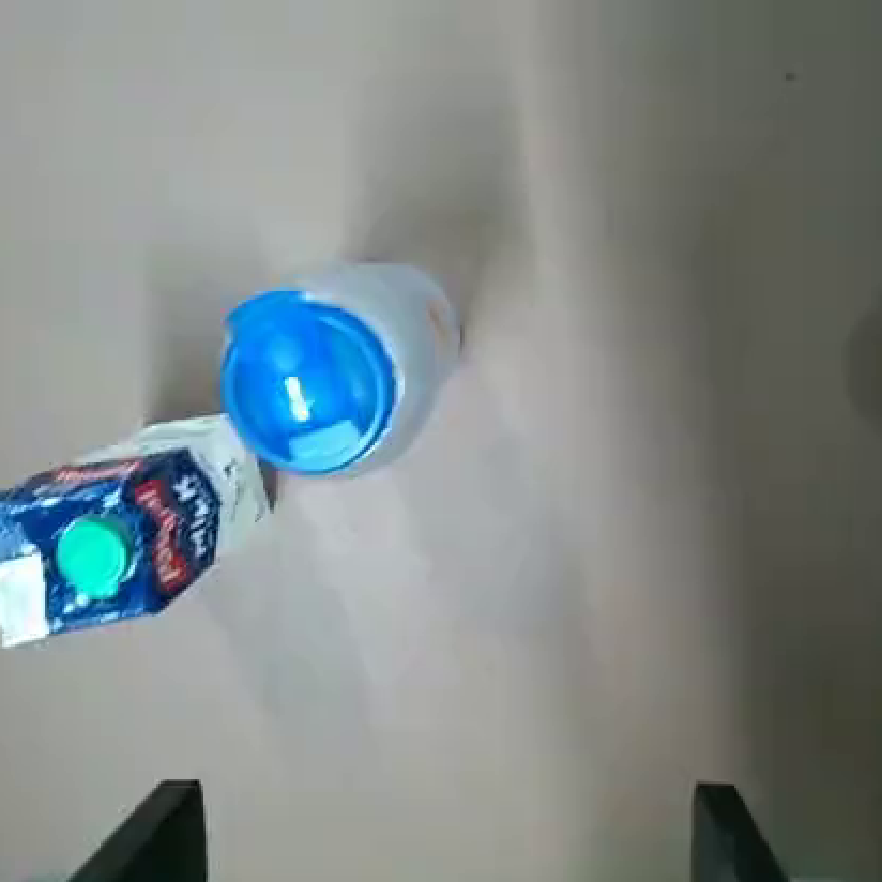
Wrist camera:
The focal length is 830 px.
To line the gripper up with the milk at [110, 549], it should move 17.0 cm to the left and 1.2 cm up.
In the pointing direction, the distance still to close between the jaws and the milk at [110, 549] is 21.7 cm.
